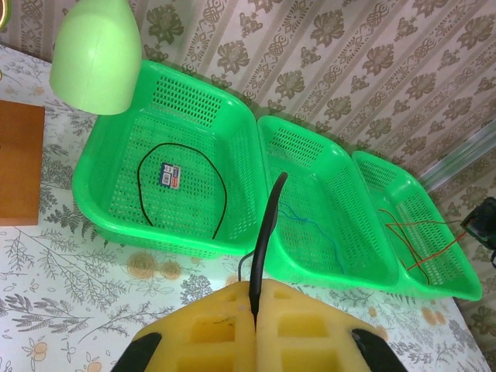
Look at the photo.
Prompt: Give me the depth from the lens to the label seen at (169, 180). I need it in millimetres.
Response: about 528mm

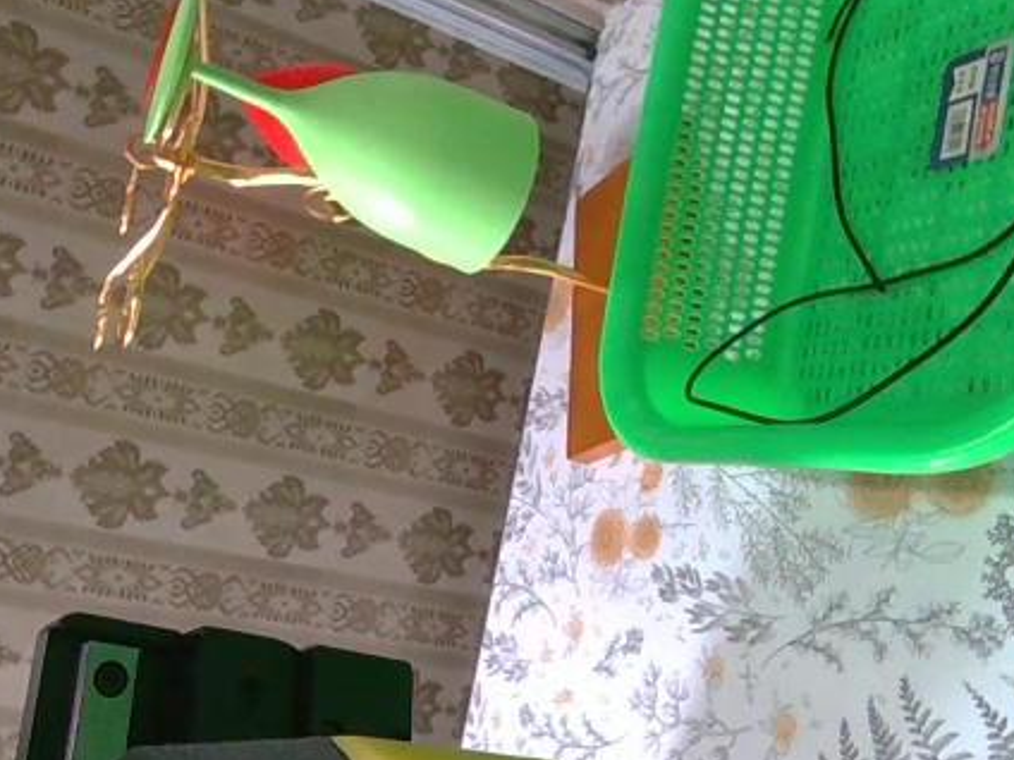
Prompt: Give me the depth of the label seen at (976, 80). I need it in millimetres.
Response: about 423mm

